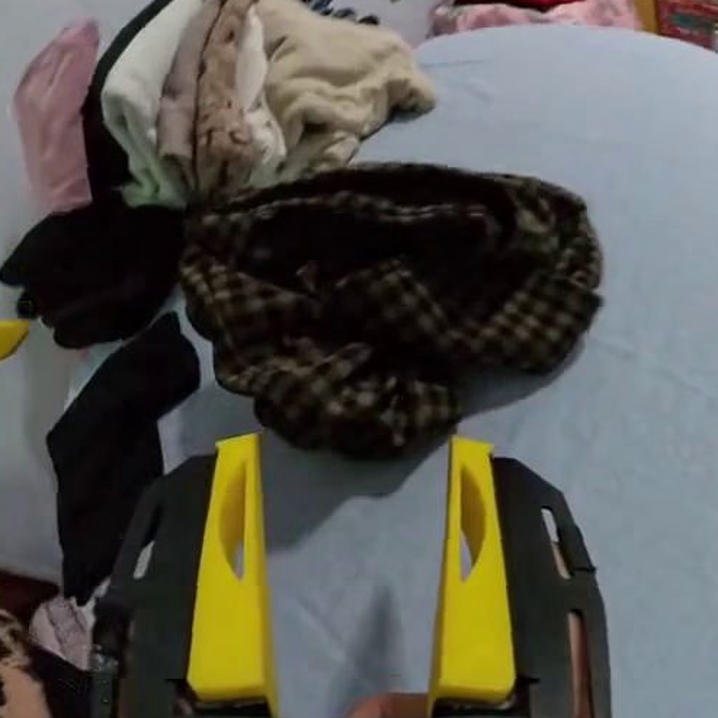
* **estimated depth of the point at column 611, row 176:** 0.396 m.
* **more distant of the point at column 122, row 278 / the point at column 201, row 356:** The point at column 122, row 278.
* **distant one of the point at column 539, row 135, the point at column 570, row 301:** The point at column 539, row 135.
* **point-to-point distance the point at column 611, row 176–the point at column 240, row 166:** 0.450 m.
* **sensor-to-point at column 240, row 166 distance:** 0.510 m.
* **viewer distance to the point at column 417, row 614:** 0.234 m.
